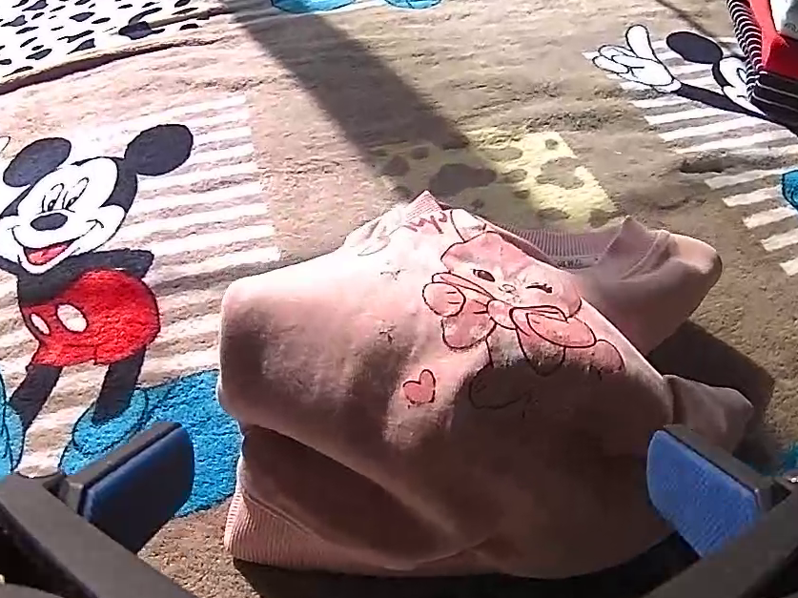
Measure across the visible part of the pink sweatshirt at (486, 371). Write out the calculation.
Physical size ≈ 14.6 cm
Edges: (481, 575), (490, 221)
Size in the image = √((490 - 481)² + (575 - 221)²) = 354 px
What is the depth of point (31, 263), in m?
0.415
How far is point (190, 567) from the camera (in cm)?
27.8
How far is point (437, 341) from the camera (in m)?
0.244
